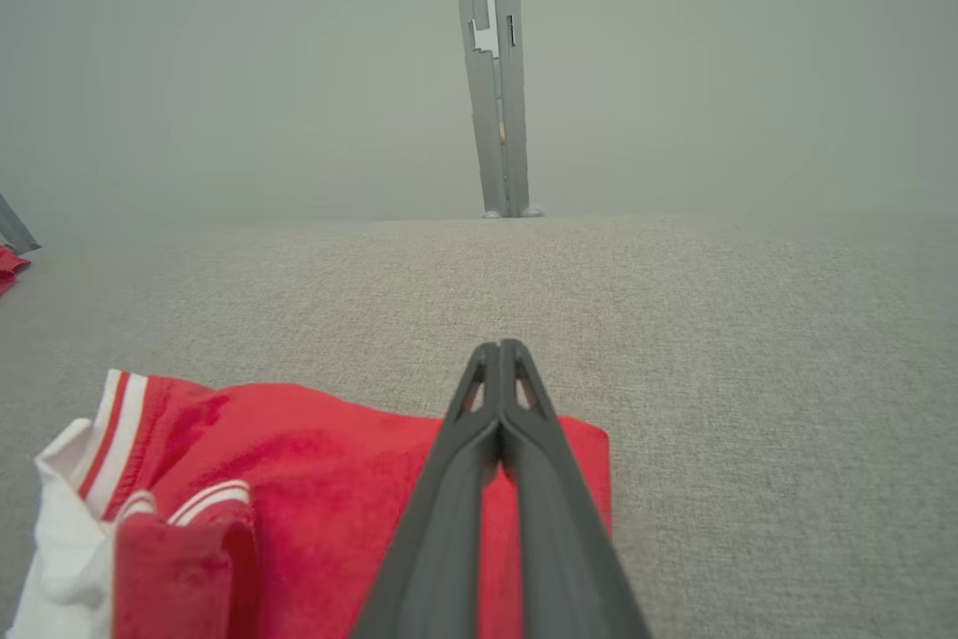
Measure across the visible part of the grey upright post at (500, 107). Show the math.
Real span ~ 7.7 cm
Opposite edges: (472, 111), (525, 105)
Span in the image = sqrt((525 - 472)**2 + (111 - 105)**2) = 53 px
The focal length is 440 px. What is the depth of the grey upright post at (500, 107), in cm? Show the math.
Distance = focal length * real span / span in the image = 440 * 7.7 / 53 = 63.9 cm
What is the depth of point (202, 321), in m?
0.30
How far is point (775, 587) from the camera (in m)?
0.14
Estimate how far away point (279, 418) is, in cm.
17.3
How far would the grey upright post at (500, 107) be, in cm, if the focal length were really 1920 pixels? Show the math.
Distance = focal length * real span / span in the image = 1920 * 7.7 / 53 = 278.9 cm
